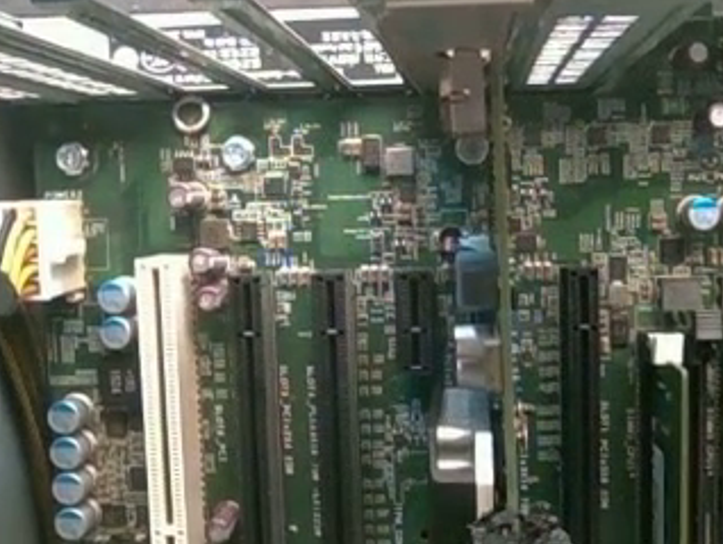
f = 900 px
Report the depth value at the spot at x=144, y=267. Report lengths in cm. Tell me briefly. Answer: 22.2 cm from the camera.
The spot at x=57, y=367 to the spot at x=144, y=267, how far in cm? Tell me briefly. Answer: Around 3.9 cm.
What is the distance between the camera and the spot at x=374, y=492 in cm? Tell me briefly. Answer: Roughly 23.2 cm.
